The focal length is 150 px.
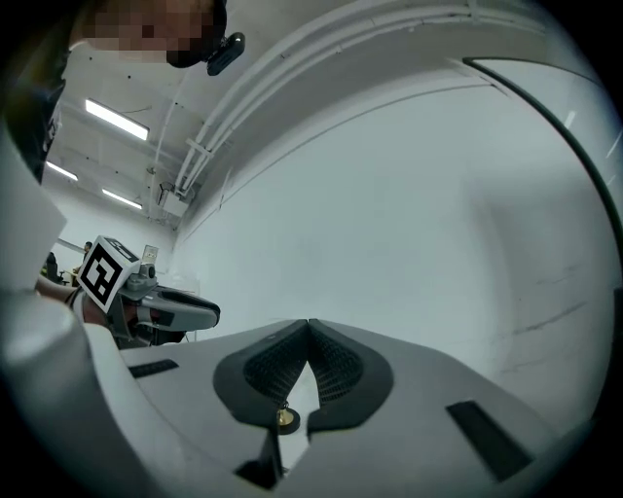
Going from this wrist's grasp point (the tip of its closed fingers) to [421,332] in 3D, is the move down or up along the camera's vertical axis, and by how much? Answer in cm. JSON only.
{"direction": "down", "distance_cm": 18.5}

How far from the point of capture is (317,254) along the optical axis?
0.589 m

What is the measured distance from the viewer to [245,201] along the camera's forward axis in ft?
3.825

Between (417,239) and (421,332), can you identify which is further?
(417,239)

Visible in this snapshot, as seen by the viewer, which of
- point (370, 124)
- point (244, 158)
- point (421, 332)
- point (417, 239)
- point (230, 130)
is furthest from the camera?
point (244, 158)

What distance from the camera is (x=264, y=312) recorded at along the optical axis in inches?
25.99

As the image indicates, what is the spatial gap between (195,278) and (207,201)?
1493 millimetres

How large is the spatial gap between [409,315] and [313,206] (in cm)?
57.4

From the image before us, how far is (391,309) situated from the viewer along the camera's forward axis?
38.0 centimetres

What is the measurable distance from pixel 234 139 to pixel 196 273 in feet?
7.916

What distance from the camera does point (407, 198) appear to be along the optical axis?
44.5 cm

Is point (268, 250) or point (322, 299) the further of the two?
point (268, 250)

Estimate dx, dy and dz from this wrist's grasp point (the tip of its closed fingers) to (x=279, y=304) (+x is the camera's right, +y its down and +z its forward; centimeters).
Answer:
(-13.0, 21.1, 51.3)

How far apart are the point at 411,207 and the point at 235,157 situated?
2.643m

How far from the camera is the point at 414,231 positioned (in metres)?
0.406

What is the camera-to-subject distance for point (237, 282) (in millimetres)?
880

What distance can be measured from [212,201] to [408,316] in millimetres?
2514

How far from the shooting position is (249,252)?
888mm

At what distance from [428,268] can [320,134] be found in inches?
39.68

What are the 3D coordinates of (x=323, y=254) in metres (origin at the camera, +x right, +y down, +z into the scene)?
(0.051, 0.035, 0.574)

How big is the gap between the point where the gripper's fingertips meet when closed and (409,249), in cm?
42.8

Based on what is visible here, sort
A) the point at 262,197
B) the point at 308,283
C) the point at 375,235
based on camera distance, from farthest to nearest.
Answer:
1. the point at 262,197
2. the point at 308,283
3. the point at 375,235

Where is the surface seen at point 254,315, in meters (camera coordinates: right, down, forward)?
(-0.291, 0.365, 0.696)

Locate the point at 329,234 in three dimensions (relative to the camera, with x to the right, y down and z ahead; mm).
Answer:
(75, -43, 586)

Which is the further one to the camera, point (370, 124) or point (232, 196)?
point (232, 196)

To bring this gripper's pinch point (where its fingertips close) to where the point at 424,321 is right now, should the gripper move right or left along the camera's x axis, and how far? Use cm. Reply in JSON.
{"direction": "right", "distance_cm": 32.0}

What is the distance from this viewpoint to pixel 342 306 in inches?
18.38
